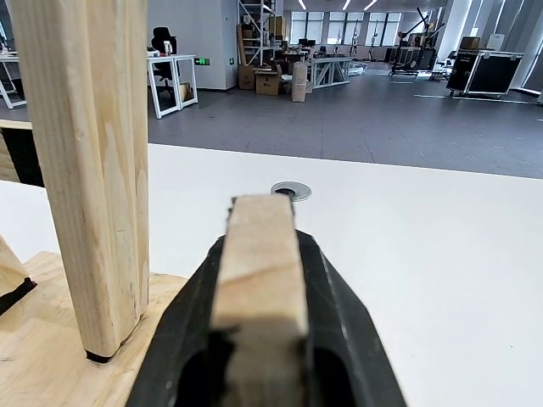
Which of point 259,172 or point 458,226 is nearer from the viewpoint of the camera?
point 458,226

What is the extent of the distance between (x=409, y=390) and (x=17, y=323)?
246mm

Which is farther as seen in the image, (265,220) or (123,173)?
(123,173)

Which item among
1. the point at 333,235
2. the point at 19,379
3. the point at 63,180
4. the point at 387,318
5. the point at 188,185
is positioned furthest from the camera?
the point at 188,185

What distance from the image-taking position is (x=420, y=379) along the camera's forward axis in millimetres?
162

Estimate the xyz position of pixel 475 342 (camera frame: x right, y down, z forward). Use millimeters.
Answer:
(147, 87, 182)

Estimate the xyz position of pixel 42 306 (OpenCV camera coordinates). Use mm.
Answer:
(-149, 57, 170)

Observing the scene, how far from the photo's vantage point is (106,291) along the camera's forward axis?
11.5cm

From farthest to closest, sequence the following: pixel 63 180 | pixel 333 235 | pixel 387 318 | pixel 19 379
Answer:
pixel 333 235 > pixel 387 318 > pixel 19 379 > pixel 63 180

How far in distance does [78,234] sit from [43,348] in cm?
10.2

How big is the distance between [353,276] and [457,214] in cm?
18.8

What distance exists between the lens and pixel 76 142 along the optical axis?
0.08 metres

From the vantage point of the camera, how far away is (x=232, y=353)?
0.204 feet

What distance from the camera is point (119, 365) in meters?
0.14

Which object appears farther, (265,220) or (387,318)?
(387,318)

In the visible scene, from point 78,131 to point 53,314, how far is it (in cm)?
14.8

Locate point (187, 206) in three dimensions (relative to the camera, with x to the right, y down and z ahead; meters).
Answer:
(-0.101, -0.018, 0.324)

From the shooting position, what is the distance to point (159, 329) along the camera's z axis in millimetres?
65

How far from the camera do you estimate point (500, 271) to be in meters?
0.24

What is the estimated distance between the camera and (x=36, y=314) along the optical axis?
165 mm

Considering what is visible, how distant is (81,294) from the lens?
113 mm

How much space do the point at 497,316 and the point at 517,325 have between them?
1.3cm

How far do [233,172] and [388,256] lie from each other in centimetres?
25.6
